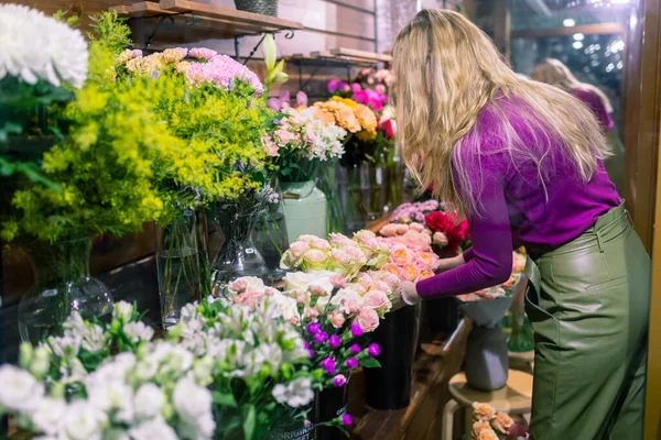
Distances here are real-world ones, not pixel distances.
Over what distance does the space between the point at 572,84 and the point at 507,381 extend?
1684mm

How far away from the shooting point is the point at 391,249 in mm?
1593

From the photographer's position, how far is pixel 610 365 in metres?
1.49

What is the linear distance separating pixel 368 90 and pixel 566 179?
3.37 ft

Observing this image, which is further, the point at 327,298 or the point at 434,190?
the point at 434,190

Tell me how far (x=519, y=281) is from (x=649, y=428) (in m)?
0.96

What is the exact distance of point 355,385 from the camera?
1.75 m

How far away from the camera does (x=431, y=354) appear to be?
216cm

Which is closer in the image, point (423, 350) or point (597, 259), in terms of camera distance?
point (597, 259)

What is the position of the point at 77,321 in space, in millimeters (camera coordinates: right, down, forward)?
(-331, 133, 853)

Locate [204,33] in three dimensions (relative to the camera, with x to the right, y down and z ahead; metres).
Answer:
(-0.31, -0.46, 1.59)

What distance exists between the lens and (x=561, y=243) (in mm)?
1468

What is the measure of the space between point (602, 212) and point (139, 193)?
41.6 inches

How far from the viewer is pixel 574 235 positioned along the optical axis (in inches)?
57.1

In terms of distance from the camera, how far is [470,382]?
2129 millimetres

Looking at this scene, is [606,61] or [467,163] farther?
[606,61]

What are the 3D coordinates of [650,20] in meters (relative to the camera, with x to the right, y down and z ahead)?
(0.80, -0.50, 1.62)

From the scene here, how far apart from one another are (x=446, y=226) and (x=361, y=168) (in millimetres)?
407

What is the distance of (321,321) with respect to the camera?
1069 mm

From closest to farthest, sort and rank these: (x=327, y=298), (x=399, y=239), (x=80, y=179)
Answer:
(x=80, y=179)
(x=327, y=298)
(x=399, y=239)

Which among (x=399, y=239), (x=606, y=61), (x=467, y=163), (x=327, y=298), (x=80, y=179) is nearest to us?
(x=80, y=179)

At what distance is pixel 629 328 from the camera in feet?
4.77

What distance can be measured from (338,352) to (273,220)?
54 centimetres
